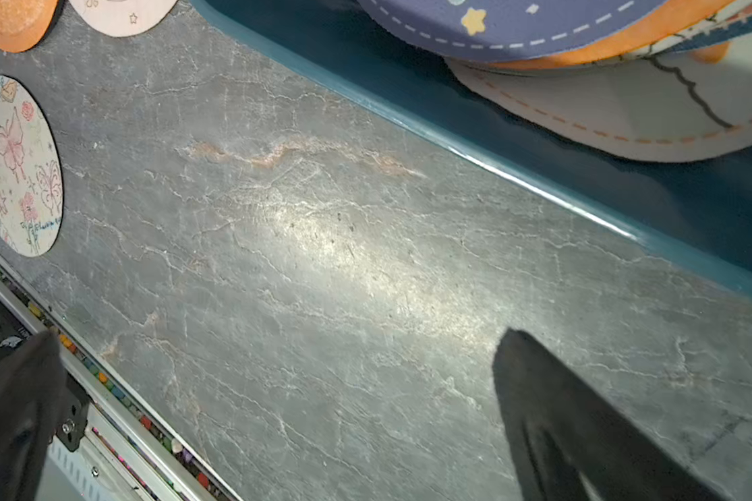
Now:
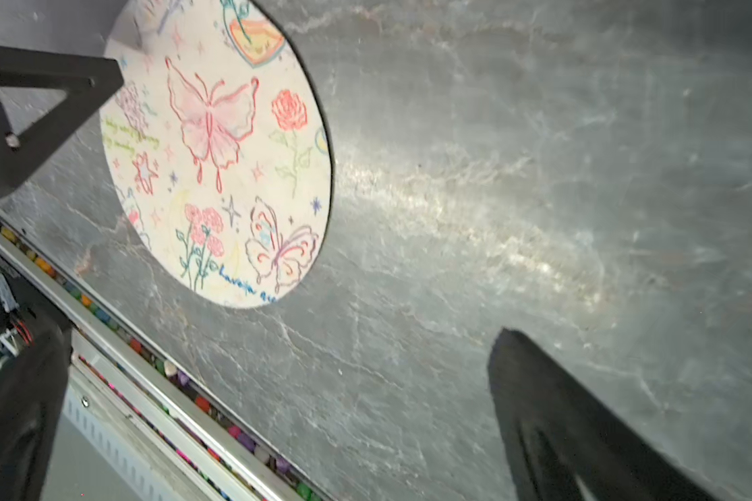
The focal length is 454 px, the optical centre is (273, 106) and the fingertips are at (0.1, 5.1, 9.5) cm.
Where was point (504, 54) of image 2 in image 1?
[446, 254]
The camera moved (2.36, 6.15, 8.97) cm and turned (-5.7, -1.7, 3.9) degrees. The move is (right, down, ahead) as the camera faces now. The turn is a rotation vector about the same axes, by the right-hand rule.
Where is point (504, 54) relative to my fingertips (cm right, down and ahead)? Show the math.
Same point in image 1: (446, 254)
Lens distortion: small, but non-square pixels can throw off triangulation
Depth by eye ≈ 16.4 cm
Right of the camera = (x - centre x) · depth / focal length = (504 - 273) · 16.4 / 454 = 8.3 cm
Down from the camera = (y - centre y) · depth / focal length = (54 - 106) · 16.4 / 454 = -1.9 cm
From the fingertips = (right, down, depth) - fingertips = (8.3, -1.9, 16.4) - (0.1, 5.1, 9.5) = (8.2, -7.0, 6.9) cm
Between the fingers? no
